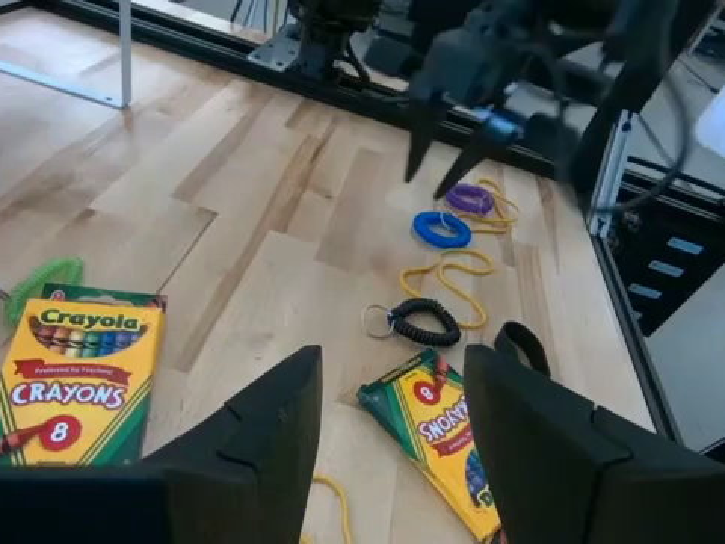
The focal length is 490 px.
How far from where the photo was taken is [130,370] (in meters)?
0.260

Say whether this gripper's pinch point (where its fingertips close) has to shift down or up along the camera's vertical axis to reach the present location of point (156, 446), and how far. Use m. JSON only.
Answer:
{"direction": "down", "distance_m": 0.069}

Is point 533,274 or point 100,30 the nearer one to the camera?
point 533,274

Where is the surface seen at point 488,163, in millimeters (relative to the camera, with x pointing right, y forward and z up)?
(157, 615, 135)

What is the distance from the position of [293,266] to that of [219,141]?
188mm

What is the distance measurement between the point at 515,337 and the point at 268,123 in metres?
0.351

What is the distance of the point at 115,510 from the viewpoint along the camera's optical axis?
0.115 ft

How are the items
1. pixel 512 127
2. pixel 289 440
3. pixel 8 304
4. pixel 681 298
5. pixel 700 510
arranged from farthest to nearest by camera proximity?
pixel 681 298 > pixel 512 127 > pixel 8 304 > pixel 289 440 > pixel 700 510

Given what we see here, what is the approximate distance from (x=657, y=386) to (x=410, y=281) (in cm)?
21.1

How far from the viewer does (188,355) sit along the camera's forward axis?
0.961 feet

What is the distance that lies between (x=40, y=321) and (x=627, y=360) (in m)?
0.421

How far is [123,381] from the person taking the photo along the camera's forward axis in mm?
255

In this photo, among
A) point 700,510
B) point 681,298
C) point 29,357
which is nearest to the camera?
point 700,510

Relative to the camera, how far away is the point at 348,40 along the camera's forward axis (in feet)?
1.982

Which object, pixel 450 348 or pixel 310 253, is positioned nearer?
pixel 450 348

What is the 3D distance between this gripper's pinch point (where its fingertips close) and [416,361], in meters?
0.218

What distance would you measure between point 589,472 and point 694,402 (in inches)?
77.52

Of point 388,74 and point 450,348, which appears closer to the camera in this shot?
point 450,348

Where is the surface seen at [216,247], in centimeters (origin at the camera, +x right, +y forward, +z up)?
(-11.1, 37.1, 1.9)

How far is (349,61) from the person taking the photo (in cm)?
62.8

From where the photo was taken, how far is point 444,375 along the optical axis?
0.322m

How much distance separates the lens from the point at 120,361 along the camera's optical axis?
10.27 inches

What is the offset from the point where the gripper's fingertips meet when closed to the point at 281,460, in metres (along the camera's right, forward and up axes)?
(-0.019, -0.043, -0.006)

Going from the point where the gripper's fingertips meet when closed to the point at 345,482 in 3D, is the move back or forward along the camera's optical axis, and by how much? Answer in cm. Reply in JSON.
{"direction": "forward", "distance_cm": 15.1}

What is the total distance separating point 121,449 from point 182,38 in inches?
21.36

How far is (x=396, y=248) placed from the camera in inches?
17.00

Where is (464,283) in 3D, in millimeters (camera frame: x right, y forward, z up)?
(87, 421, -10)
